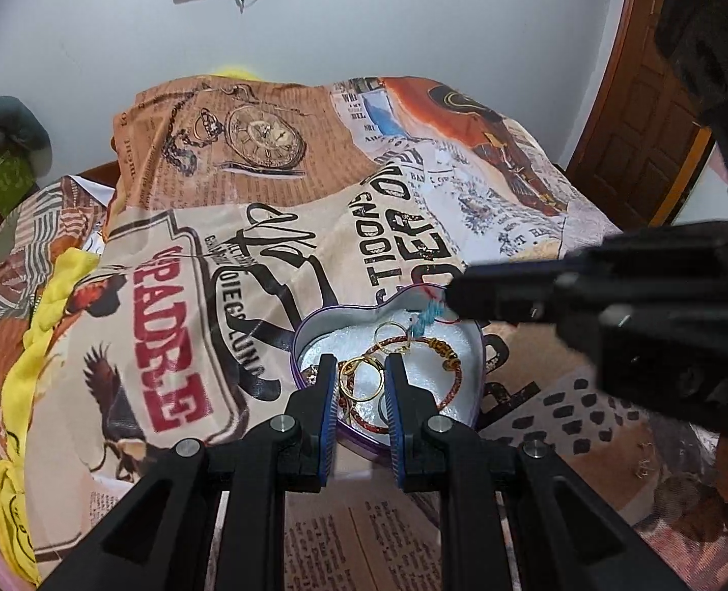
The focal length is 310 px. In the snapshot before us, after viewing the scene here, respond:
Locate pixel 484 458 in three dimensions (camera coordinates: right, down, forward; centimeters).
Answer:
(2.9, 4.0, 6.5)

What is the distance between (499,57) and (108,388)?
69.69 inches

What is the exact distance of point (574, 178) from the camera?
167.3 cm

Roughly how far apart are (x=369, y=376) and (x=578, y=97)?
2249 millimetres

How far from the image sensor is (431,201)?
28.6 centimetres

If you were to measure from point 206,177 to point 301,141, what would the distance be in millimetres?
171

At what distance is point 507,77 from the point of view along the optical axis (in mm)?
1202

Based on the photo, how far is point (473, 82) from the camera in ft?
3.96

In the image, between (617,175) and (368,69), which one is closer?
(368,69)

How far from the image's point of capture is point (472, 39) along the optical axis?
1013 millimetres

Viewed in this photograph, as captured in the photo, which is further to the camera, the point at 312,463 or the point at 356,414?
the point at 356,414

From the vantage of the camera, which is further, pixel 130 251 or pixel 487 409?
pixel 130 251

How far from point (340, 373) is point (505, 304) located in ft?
0.29

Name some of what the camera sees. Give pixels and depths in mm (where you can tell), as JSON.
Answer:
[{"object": "heart-shaped tin", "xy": [479, 364], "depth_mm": 154}, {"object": "blue-beaded bracelet", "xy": [426, 316]}]

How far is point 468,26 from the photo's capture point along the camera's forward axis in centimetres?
95.5

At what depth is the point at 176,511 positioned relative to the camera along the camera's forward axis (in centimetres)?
4.5

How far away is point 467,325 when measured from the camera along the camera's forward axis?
168 mm

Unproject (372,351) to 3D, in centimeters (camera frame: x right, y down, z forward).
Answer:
(0.4, 2.9, 16.1)
